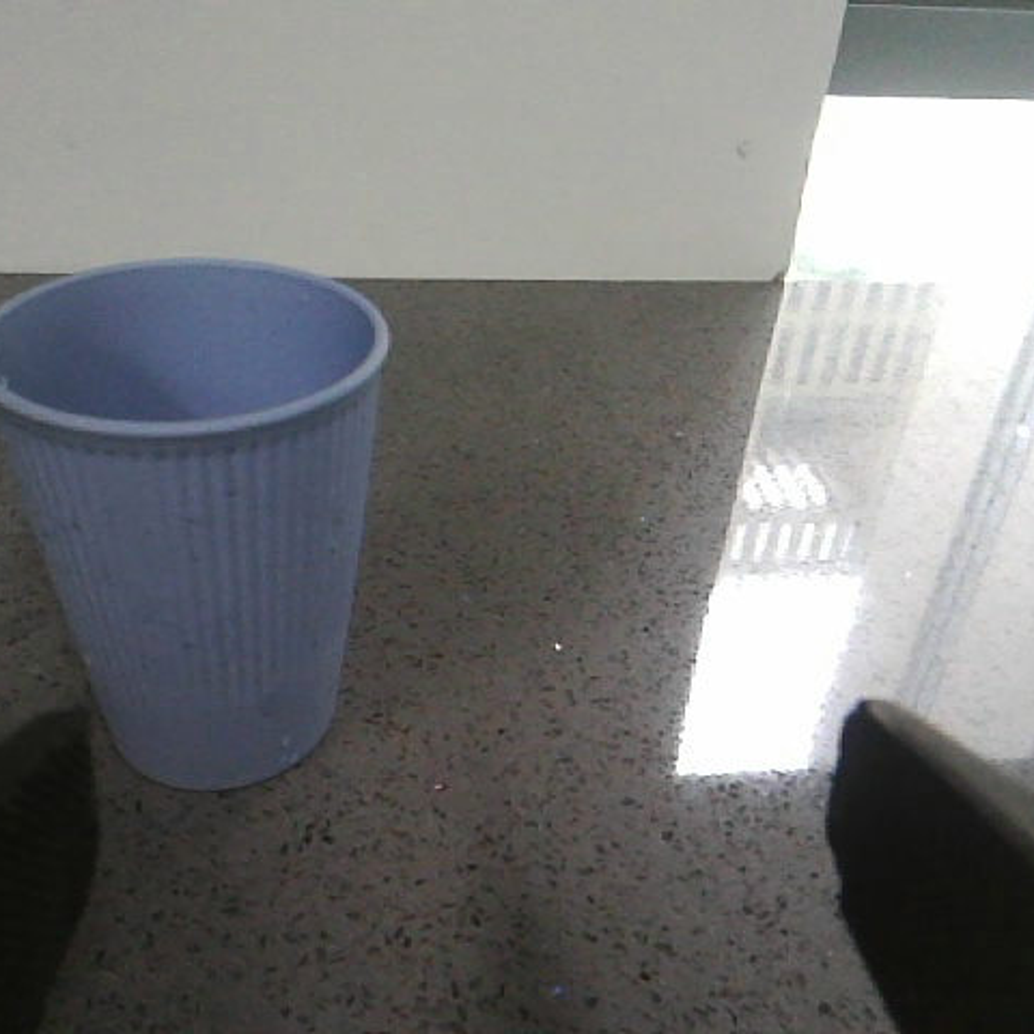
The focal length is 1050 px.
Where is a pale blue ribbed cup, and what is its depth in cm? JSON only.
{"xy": [192, 520], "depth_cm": 20.0}
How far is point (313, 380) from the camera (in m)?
0.252
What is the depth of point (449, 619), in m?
0.313
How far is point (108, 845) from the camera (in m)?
0.241
